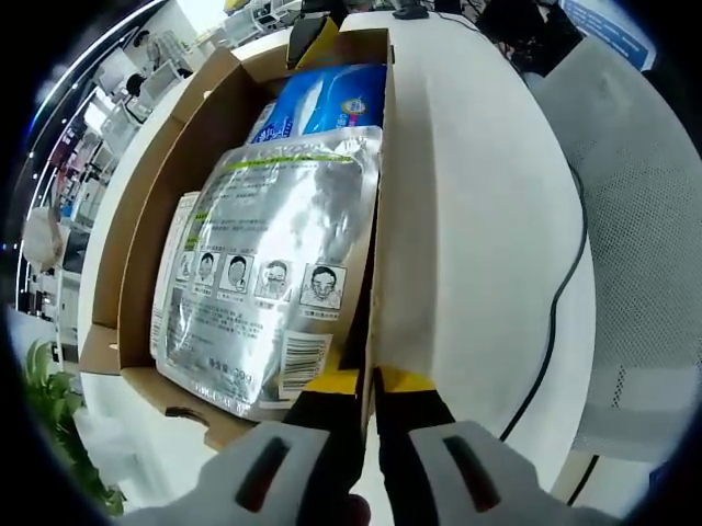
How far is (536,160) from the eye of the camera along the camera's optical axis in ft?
0.509

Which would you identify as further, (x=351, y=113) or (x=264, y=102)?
(x=264, y=102)

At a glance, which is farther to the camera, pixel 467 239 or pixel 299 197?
pixel 467 239

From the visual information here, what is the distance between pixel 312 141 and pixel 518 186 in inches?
6.30

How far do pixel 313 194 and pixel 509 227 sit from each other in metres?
0.138

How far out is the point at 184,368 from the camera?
0.085 meters

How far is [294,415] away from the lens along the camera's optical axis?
6.3 centimetres

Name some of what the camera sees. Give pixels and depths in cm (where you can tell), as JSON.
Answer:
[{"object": "silver foil pouch", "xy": [269, 274], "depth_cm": 9.3}, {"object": "white table", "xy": [472, 219], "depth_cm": 15.1}, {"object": "open cardboard shoe box", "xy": [165, 186]}, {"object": "grey mesh chair", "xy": [647, 219]}, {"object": "blue soft pack", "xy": [329, 99], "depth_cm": 12.5}, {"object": "black cable", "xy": [554, 311]}]

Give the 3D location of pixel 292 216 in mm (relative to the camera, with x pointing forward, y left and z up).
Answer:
(99, 32, 22)

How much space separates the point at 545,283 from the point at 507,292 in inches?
1.41

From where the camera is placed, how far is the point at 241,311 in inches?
3.54

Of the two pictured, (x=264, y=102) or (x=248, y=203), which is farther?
(x=264, y=102)

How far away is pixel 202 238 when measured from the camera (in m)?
0.104

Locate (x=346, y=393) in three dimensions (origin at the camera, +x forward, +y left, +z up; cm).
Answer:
(7.8, 0.7, -4.8)

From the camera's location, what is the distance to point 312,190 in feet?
0.332

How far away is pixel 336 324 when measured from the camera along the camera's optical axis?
0.299 feet

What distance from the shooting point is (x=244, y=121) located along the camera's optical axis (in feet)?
0.556

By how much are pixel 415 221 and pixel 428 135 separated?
0.293 ft
